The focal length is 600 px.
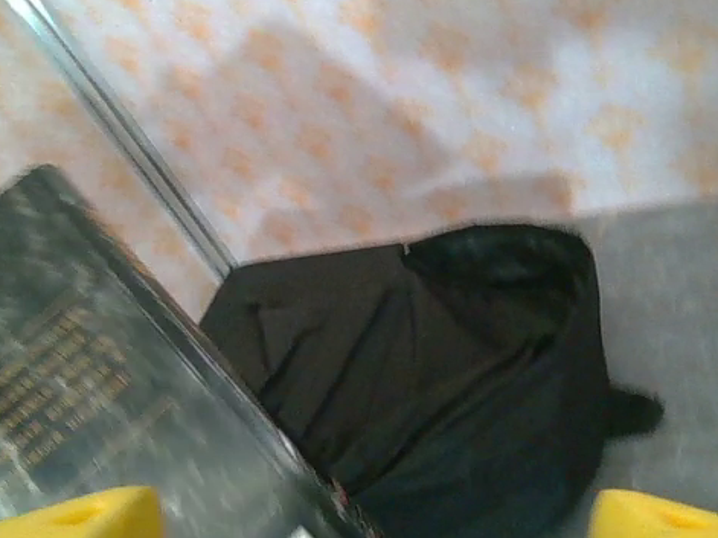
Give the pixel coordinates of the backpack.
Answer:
(447, 374)

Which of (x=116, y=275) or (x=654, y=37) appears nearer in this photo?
(x=116, y=275)

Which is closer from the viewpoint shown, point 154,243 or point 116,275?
point 116,275

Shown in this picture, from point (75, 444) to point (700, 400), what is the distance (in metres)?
0.421

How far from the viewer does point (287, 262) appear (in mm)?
658

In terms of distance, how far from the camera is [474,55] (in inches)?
23.84

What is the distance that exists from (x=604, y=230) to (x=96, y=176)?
26.65 inches

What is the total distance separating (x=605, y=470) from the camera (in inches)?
16.67

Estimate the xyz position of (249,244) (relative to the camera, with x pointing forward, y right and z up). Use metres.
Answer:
(0.968, -0.176, 0.039)

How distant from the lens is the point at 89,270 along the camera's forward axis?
0.706 feet

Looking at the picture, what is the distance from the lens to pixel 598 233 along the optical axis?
627 mm

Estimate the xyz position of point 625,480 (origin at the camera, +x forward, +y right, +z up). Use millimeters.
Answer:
(411, 190, -151)

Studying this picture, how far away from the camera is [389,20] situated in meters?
0.619

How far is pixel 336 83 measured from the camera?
69.7 cm

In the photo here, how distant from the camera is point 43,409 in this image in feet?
0.670

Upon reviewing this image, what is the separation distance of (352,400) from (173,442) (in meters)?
0.251

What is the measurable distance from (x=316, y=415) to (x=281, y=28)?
1.481 ft
